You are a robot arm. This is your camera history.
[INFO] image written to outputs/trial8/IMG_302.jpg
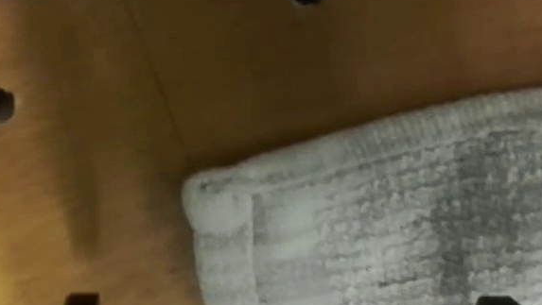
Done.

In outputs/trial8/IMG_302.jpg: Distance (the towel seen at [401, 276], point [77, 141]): 9 centimetres
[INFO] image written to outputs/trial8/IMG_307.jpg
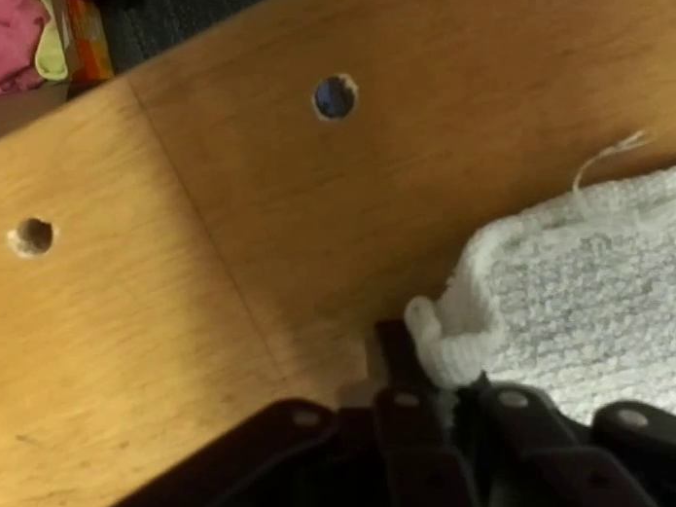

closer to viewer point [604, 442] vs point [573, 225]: point [604, 442]
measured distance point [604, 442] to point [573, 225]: 6 centimetres
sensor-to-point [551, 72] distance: 16 centimetres
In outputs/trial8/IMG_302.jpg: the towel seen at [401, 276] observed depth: 19 centimetres
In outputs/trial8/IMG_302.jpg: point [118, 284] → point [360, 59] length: 9 centimetres
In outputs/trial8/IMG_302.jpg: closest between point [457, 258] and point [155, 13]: point [155, 13]
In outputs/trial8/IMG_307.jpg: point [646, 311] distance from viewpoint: 17 centimetres
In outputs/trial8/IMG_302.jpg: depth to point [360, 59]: 17 centimetres
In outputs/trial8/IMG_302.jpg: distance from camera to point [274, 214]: 18 centimetres
